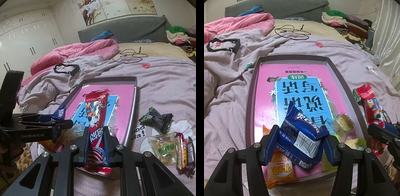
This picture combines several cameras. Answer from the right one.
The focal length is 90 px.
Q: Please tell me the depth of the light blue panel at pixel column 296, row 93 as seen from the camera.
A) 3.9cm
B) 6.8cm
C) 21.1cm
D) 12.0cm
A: C
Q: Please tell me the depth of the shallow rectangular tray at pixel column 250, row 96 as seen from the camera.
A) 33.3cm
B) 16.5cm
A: B
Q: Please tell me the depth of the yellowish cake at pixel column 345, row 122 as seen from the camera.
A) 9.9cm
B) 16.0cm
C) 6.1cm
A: B
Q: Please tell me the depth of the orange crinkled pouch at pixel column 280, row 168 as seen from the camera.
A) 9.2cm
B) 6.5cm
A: A
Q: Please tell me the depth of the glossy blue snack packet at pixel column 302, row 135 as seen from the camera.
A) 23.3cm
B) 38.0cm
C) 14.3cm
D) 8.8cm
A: D
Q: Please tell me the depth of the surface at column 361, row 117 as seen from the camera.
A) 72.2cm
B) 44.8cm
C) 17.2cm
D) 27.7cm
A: C
